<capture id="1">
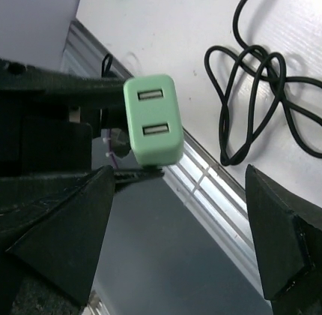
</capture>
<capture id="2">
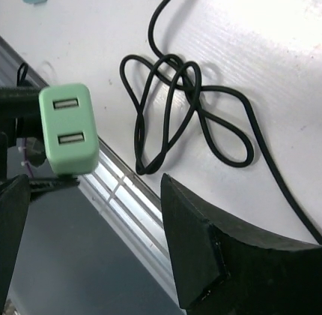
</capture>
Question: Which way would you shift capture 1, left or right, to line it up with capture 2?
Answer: left

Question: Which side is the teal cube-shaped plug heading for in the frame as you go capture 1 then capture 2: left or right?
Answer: left

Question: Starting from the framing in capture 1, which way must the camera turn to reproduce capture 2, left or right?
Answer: right

